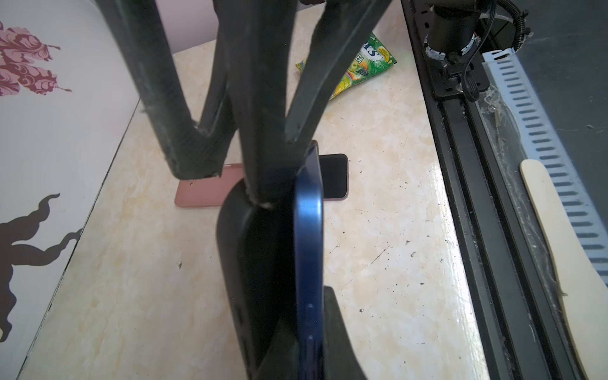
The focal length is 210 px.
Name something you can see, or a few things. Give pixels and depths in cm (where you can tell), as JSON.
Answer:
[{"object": "slim blue phone", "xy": [309, 231], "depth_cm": 5.2}, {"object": "soft black case", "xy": [230, 237]}]

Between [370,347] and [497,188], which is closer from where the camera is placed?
[370,347]

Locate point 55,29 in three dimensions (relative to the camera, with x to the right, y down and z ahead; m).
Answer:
(-0.591, -0.331, 0.496)

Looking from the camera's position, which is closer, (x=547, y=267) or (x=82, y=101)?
(x=547, y=267)

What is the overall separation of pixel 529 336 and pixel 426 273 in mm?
95

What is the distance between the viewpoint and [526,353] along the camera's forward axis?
0.201 meters

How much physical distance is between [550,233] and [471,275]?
87 millimetres

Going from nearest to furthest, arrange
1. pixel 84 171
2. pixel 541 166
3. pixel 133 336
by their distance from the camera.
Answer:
pixel 541 166 < pixel 133 336 < pixel 84 171

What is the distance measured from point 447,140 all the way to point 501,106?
0.079 m

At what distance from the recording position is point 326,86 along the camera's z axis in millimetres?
62

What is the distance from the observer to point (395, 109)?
0.345m

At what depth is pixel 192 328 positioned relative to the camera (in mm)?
307

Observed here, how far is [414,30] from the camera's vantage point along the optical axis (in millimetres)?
395

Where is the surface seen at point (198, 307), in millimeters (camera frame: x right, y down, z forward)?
(-163, 176, 317)

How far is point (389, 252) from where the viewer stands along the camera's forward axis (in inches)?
10.57

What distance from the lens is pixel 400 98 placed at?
0.350 metres

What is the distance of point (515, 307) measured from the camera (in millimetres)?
215

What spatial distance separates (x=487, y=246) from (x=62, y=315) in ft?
2.250
